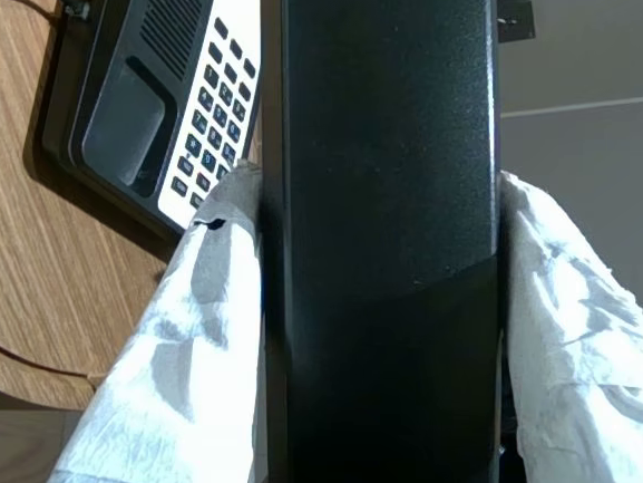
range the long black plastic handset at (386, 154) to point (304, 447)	40 mm
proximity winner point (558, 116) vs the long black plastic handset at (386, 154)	The long black plastic handset at (386, 154)
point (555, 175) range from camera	1161 mm
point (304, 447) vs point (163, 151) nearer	Point (304, 447)
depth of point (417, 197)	97 mm
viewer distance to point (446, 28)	97 mm
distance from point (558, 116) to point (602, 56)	178 mm
